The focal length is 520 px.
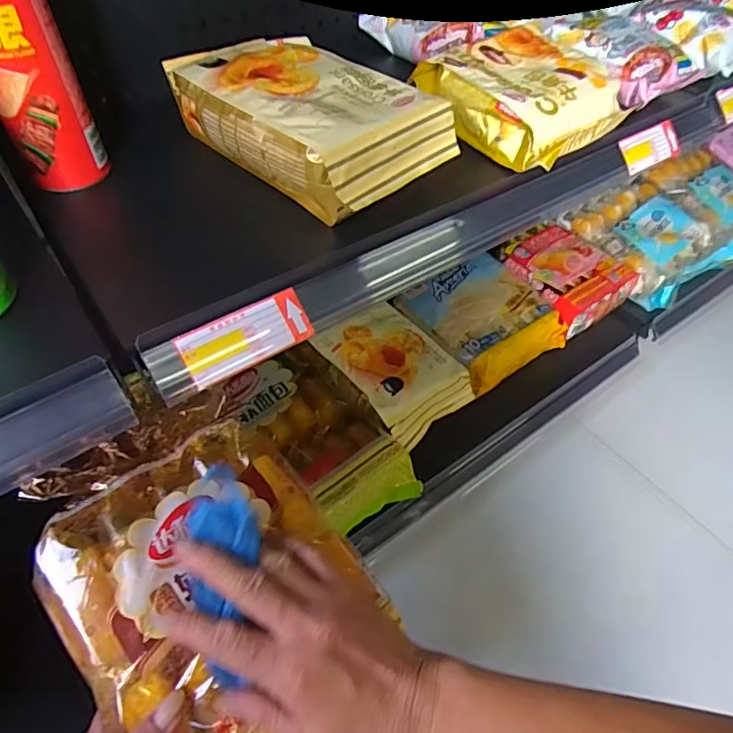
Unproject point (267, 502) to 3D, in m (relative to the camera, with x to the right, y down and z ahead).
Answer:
(-0.072, 0.099, 0.379)

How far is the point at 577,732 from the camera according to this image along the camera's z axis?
0.904 feet

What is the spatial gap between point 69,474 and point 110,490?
40 mm

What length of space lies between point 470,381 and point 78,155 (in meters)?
0.499

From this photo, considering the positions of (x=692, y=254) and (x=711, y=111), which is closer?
(x=711, y=111)

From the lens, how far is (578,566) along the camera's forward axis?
2.337 feet

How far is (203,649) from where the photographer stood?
0.302m

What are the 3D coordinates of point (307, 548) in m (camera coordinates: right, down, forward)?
(-0.039, 0.122, 0.349)

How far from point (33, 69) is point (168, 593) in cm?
38.9

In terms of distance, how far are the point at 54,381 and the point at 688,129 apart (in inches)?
27.42

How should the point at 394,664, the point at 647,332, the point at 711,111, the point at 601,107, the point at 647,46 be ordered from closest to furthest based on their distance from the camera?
the point at 394,664, the point at 601,107, the point at 647,46, the point at 711,111, the point at 647,332

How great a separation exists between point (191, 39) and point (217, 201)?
0.163 m

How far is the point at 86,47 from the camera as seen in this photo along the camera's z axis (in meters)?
0.502

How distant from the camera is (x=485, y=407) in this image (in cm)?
89.9

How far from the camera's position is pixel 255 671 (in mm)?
291

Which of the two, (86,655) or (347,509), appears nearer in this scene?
(86,655)

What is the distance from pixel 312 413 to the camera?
650 mm

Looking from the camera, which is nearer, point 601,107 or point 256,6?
point 601,107

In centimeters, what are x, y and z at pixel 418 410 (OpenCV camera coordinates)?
(6.5, 5.4, 64.3)

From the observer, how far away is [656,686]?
62.7 centimetres

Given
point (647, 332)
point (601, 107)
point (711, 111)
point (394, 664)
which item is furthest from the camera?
point (647, 332)

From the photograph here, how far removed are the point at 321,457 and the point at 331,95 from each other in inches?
14.48

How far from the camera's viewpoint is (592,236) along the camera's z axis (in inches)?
34.24
